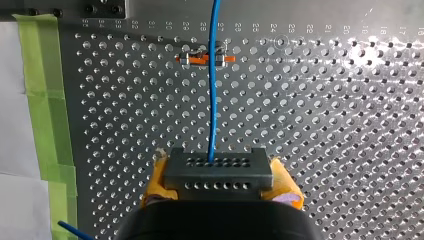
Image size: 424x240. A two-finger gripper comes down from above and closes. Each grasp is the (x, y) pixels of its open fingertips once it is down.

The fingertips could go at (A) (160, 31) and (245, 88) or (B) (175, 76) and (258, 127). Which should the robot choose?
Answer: A

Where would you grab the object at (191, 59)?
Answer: [[192, 82], [223, 32]]

